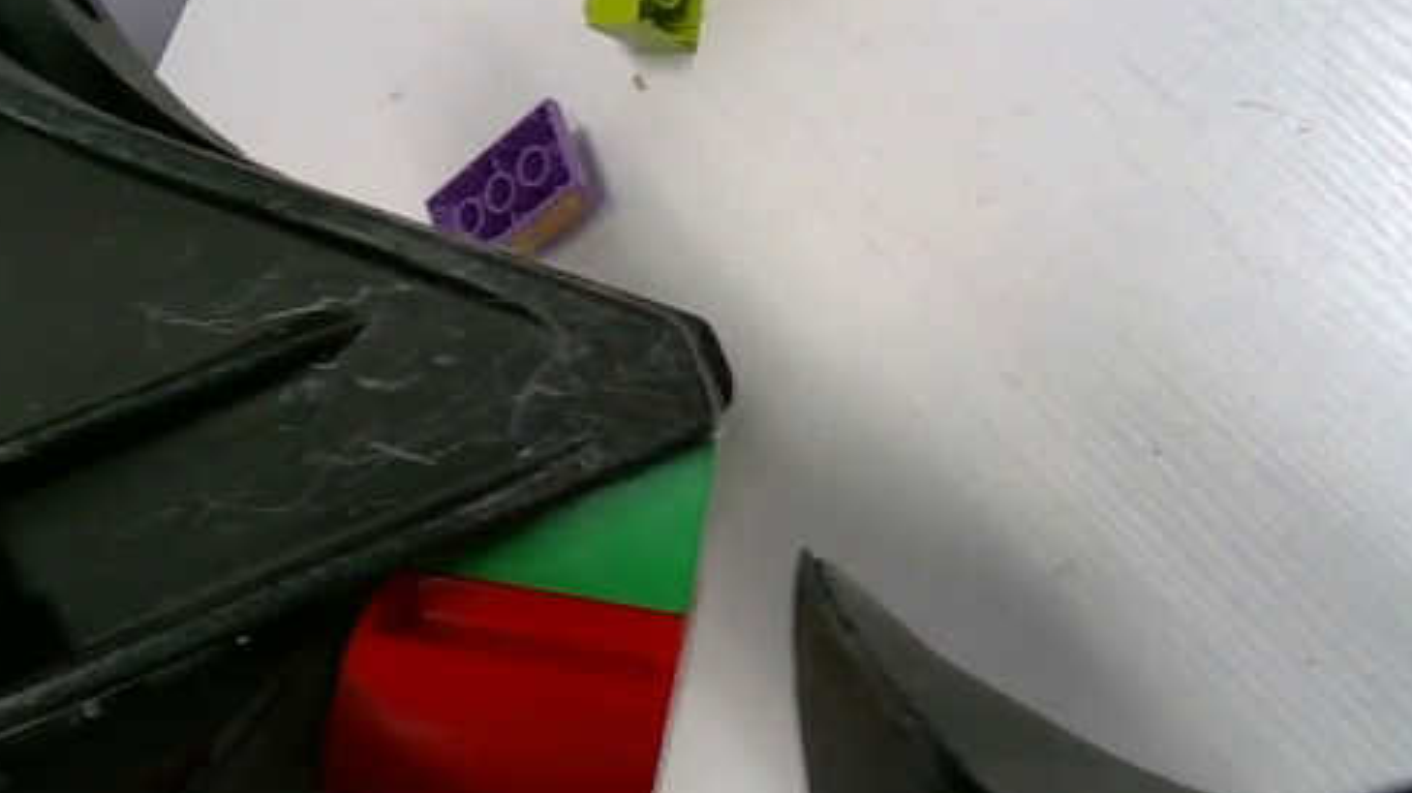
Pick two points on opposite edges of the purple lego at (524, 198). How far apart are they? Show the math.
True size ≈ 3.6 cm
Edge pixels: (486, 152), (557, 237)
Size in the image = √((557 - 486)² + (237 - 152)²) = 111 px
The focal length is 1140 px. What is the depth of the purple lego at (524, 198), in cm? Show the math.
Depth = focal length × true size / size in the image = 1140 × 3.6 / 111 = 37.0 cm
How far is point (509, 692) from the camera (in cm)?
10.7
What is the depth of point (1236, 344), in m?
0.26
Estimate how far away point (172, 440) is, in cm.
11.0
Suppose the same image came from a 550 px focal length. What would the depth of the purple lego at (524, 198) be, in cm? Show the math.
Depth = focal length × true size / size in the image = 550 × 3.6 / 111 = 17.8 cm
